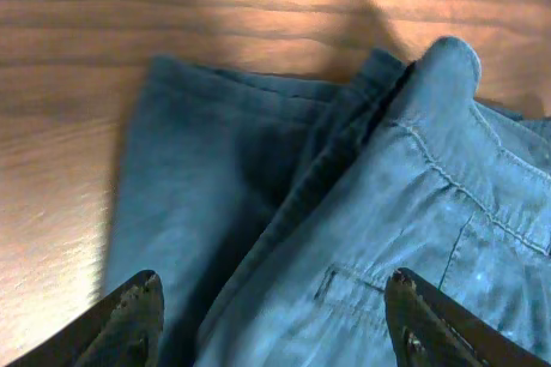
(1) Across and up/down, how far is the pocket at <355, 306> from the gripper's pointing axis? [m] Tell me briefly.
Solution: It's 0.040 m right and 0.080 m down.
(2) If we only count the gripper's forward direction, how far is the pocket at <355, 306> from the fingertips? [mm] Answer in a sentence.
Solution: Projected onto the approach axis, the distance from the fingertips to the pocket at <355, 306> comes to 67 mm.
